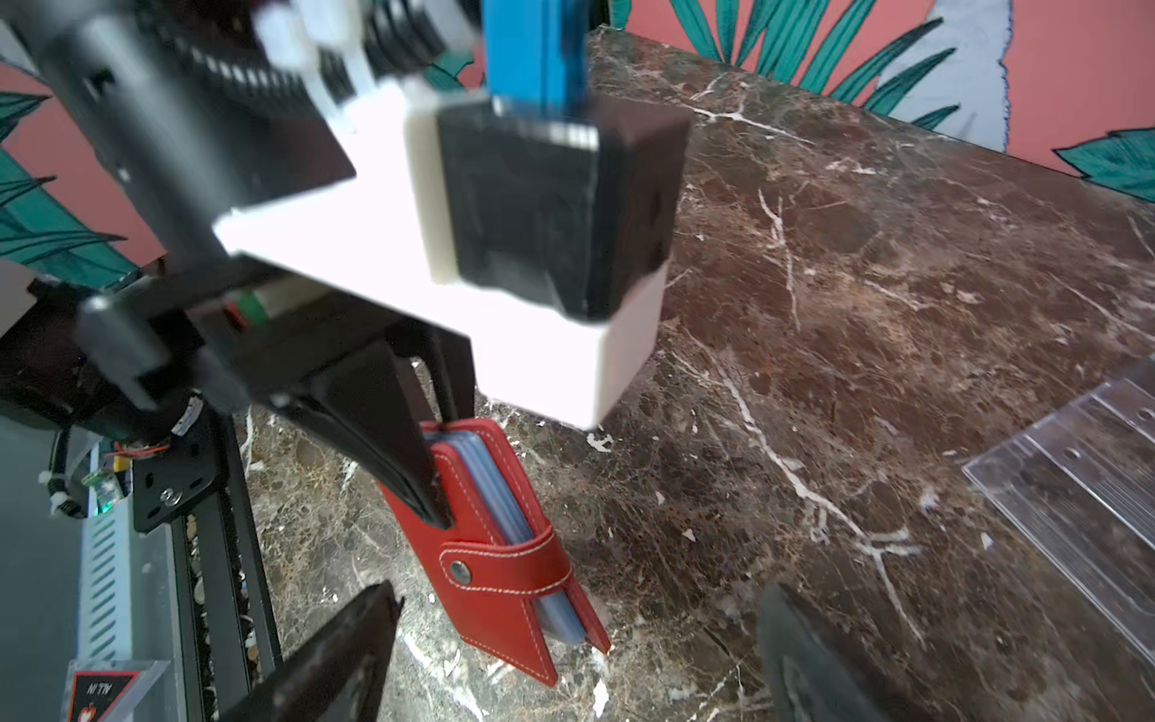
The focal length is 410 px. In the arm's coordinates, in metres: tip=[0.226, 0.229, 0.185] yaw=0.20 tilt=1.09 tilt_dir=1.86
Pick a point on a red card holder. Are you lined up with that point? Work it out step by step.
Red card holder: pixel (491, 577)
Spot straight below the gripper: (602, 636)
Gap right in the picture ≈ -0.037 m
Gap up in the picture ≈ 0.016 m
Picture right, in the arm's axes = (cos(yaw), sin(yaw)) = (cos(0.20), sin(0.20)) = (0.980, 0.199)
Picture up, in the arm's axes = (-sin(yaw), cos(yaw)) = (-0.199, 0.980)
Move = gap right × picture right + gap up × picture up = -0.037 × (0.980, 0.199) + 0.016 × (-0.199, 0.980) = (-0.039, 0.008) m
Goal = tip + move = (0.226, 0.229) + (-0.039, 0.008) = (0.187, 0.237) m
Length of the move = √((-0.039)² + 0.008²) = 0.040 m
Lined up (within 0.02 m)? 0.040 ≥ 0.02, so no
